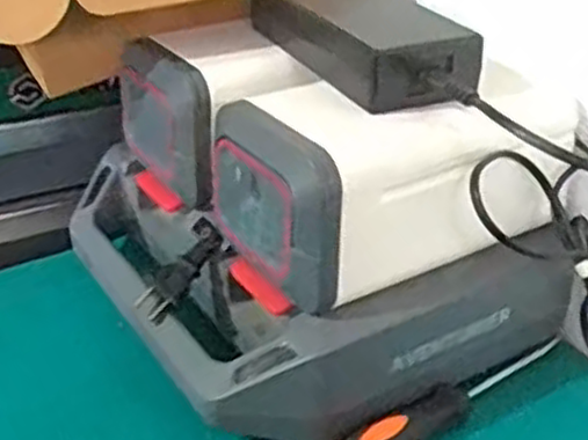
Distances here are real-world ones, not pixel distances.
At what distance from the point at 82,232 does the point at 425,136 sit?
0.881 ft

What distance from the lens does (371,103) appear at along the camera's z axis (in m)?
0.458

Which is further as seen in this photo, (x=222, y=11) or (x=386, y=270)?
(x=222, y=11)

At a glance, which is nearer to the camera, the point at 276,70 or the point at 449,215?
the point at 449,215

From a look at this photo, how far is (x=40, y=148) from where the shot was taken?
691 millimetres

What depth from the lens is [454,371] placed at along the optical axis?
1.633 feet

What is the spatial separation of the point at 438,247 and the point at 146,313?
0.576 ft

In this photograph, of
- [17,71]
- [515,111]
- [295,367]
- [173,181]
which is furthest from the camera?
[17,71]

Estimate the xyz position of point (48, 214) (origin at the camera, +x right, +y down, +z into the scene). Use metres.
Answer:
(-0.209, -0.004, 0.715)

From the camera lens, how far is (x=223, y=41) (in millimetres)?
592

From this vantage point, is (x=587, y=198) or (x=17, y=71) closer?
(x=587, y=198)

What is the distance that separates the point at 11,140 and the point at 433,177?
37.8 cm

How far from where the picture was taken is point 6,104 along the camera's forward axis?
647 millimetres

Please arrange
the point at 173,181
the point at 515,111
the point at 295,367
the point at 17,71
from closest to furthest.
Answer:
the point at 295,367
the point at 515,111
the point at 173,181
the point at 17,71

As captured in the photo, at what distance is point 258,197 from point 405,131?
0.282ft

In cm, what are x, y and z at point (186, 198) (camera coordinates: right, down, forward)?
(-7.1, -1.4, 55.1)

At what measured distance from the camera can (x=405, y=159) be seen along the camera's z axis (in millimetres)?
433

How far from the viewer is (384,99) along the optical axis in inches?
18.20

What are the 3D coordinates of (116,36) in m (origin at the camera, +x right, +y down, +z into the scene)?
(-0.117, -0.121, 0.550)

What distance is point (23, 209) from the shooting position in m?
0.704

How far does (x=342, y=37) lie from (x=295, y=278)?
0.181 m

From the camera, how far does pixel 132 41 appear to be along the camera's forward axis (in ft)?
1.835

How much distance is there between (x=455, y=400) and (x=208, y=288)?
159 millimetres
